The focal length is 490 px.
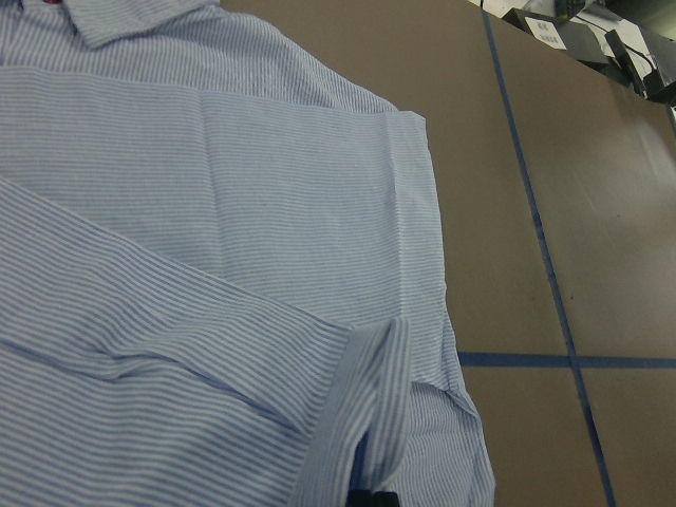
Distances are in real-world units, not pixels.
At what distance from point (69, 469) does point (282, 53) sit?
279 mm

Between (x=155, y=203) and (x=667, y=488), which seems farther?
(x=667, y=488)

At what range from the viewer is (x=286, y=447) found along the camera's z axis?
238 millimetres

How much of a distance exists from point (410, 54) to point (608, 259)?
282mm

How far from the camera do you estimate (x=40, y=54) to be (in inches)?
9.95

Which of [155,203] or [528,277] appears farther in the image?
[528,277]

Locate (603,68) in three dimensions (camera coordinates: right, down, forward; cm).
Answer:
(43.5, -30.9, 80.4)

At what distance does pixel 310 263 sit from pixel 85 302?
0.12 m

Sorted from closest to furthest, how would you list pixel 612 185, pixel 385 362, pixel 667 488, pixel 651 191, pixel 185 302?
pixel 385 362, pixel 185 302, pixel 667 488, pixel 612 185, pixel 651 191

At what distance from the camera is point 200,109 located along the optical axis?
29.4 centimetres

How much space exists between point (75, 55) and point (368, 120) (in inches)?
7.73

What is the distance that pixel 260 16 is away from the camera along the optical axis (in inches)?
14.00

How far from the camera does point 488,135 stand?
0.46 meters

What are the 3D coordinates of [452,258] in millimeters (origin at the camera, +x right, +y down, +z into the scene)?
(86, 1, 369)

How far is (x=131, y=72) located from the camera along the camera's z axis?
0.917 feet

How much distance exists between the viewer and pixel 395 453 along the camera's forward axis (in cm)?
17.0

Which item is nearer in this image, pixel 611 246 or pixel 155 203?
pixel 155 203

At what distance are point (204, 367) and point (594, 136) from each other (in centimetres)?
54.6

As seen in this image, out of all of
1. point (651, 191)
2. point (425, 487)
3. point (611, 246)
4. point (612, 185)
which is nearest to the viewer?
point (425, 487)

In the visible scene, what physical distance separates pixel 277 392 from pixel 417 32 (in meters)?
0.37

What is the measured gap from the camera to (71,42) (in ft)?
0.88

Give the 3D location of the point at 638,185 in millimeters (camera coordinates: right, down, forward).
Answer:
(368, -87, 601)

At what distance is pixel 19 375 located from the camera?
0.19m
